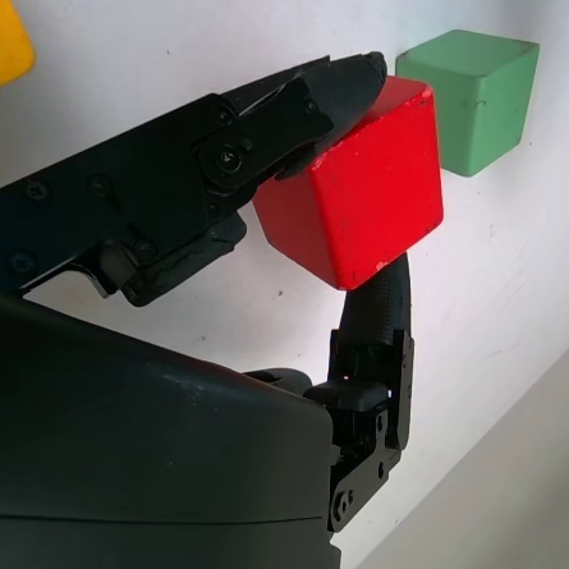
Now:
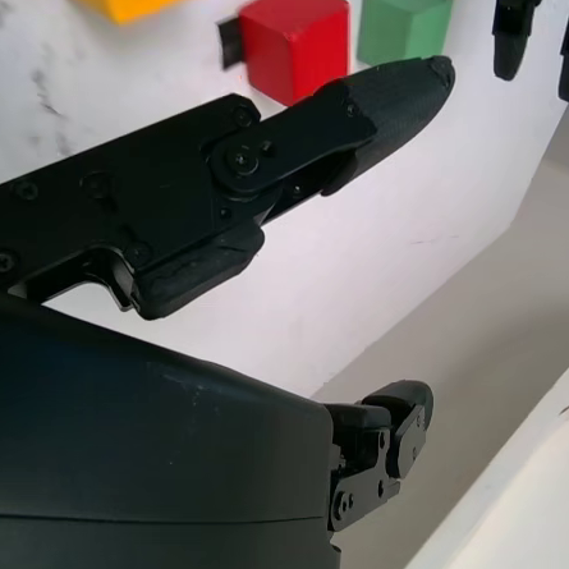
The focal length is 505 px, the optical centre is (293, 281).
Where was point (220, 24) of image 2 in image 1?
hidden
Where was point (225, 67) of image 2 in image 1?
hidden
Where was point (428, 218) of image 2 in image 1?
[510, 322]
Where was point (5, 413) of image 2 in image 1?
on the gripper
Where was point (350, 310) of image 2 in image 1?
[418, 447]
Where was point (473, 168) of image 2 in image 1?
[562, 254]
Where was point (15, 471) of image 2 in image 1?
on the gripper
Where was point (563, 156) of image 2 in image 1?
out of view
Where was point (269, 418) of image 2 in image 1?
on the gripper
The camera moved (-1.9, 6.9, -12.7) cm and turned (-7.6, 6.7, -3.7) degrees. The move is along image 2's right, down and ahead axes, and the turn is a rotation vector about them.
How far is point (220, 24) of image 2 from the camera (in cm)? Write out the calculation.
In image 1: hidden, so can't triangulate
Depth by eye ≈ 28.4 cm
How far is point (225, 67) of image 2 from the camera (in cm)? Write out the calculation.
In image 1: hidden, so can't triangulate
Depth by eye ≈ 30.5 cm
